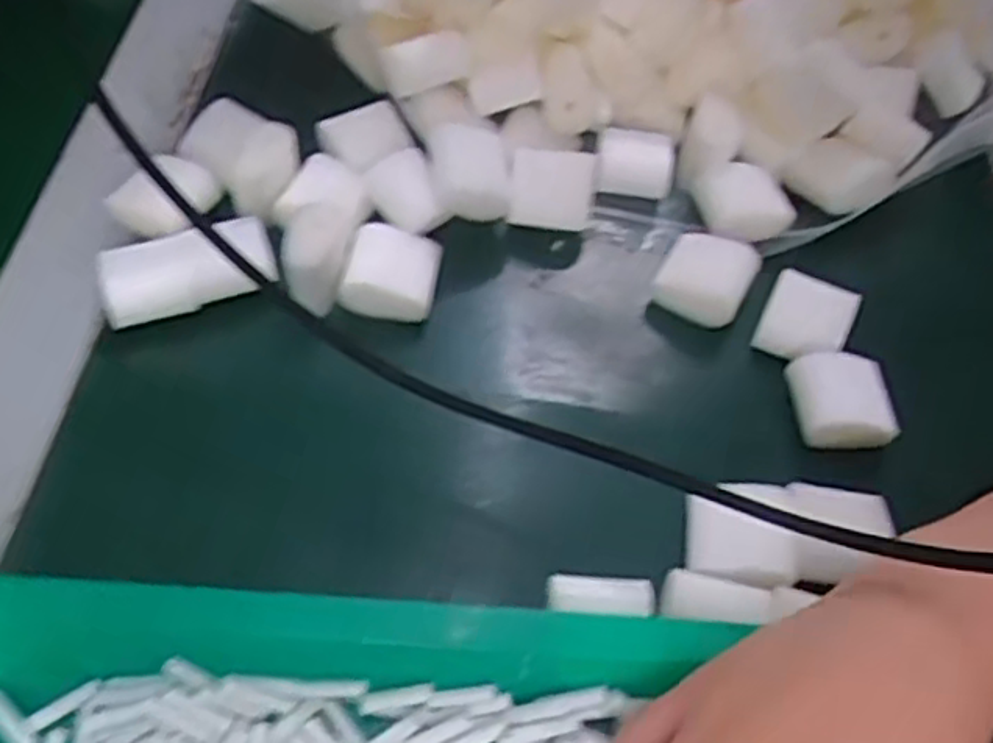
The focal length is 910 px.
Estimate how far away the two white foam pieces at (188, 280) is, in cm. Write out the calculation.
Edge pixels: (101, 295), (272, 251)
Real size: about 7.2 cm
Size in pixels = sqrt((272 - 101)^2 + (295 - 251)^2) = 177 px
Distance from the camera = focal length * real size / size in pixels = 910 * 7.2 / 177 = 37.0 cm
